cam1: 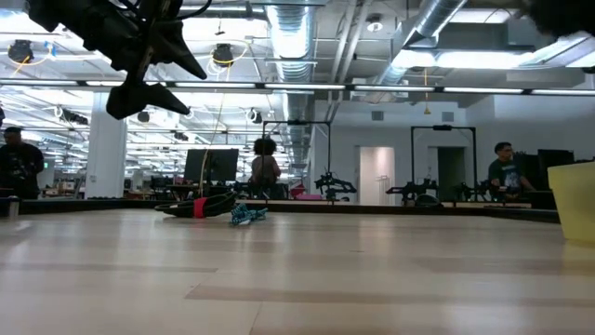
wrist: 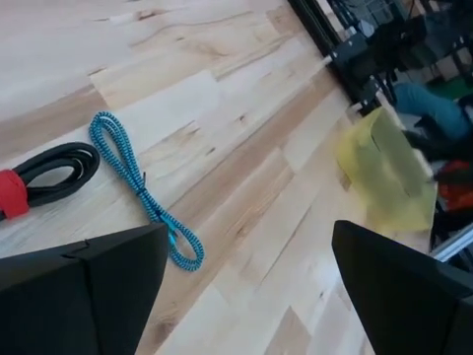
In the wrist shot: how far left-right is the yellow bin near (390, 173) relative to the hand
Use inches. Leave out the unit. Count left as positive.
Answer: -9.8
